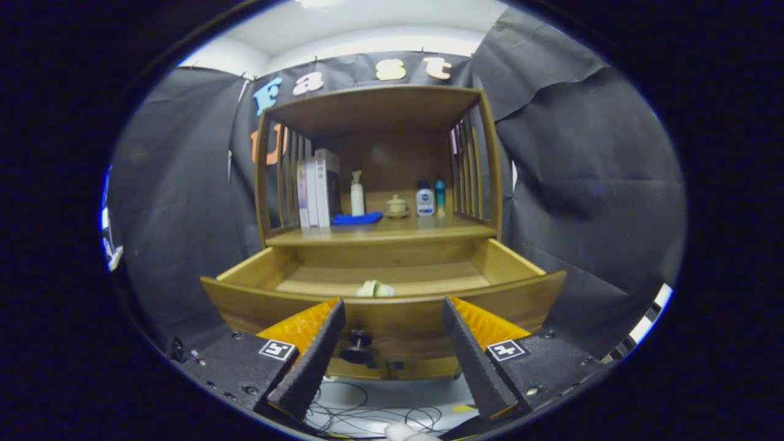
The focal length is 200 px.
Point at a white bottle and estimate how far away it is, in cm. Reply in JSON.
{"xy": [358, 192], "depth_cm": 67.4}
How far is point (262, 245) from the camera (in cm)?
38.7
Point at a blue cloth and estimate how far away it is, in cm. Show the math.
Pixel: (369, 218)
Edges: (332, 220), (382, 216)
Span in the image = √((382 − 332)² + (220 − 216)²) = 50 px
Physical span ≈ 16.0 cm
Depth = focal length × physical span / span in the image = 200 × 16.0 / 50 = 64.0 cm
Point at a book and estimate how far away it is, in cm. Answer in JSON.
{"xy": [327, 163], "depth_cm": 57.2}
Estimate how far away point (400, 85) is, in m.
0.341
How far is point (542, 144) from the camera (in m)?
0.616
